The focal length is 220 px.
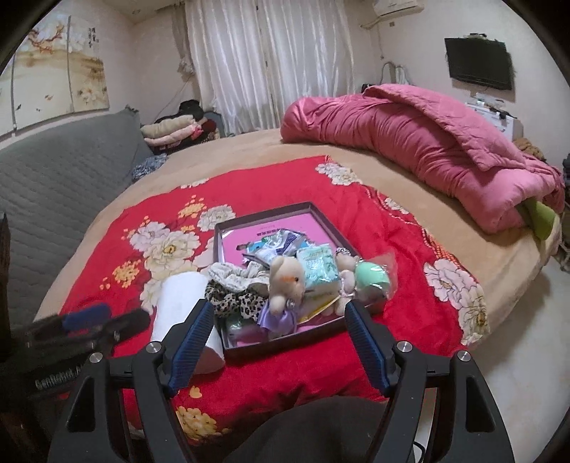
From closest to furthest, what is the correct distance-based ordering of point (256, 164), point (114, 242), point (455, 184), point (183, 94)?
point (455, 184)
point (114, 242)
point (256, 164)
point (183, 94)

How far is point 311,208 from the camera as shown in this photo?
1.649 feet

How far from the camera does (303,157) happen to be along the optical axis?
91.4 centimetres

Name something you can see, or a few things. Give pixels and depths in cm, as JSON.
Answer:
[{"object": "purple bow", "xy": [278, 320], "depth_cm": 24.0}, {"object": "tissue pack", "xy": [316, 267], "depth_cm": 28.4}, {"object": "white paper roll", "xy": [179, 304], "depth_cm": 24.8}, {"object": "pink floor", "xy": [237, 242], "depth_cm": 45.4}, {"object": "cream scrunchie", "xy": [236, 276], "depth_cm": 29.1}, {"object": "leopard scrunchie", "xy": [236, 304], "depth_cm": 26.6}]

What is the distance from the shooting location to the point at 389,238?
16.00 inches

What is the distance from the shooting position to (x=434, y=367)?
0.063m

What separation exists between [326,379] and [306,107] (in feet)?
4.078

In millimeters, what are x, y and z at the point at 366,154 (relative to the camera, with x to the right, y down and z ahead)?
(377, -395, 868)

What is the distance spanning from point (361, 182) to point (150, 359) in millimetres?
682

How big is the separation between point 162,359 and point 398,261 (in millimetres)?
373

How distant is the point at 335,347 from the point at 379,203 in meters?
0.390

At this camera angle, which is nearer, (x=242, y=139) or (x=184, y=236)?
(x=184, y=236)

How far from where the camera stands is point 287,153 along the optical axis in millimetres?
1000

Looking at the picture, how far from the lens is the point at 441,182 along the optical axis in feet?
1.592

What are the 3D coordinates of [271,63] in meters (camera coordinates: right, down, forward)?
(-0.126, -2.330, 2.144)

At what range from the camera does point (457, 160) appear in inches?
16.57

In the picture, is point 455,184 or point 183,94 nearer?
point 455,184

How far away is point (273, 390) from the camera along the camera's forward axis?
212 millimetres
